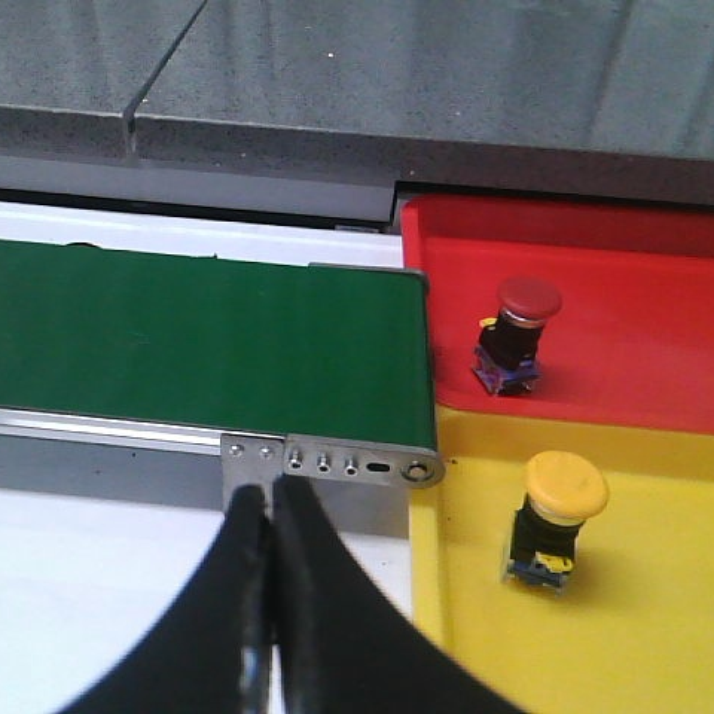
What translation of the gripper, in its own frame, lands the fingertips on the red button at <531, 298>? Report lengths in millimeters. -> 156 to the right; 61 down; 328 forward
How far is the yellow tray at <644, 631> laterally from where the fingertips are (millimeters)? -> 184 to the right
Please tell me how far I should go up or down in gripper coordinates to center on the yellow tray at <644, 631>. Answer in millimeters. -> 193 down
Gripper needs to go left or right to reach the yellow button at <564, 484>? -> right
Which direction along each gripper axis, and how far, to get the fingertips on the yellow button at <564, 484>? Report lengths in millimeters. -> 135 to the right; 112 down; 200 forward
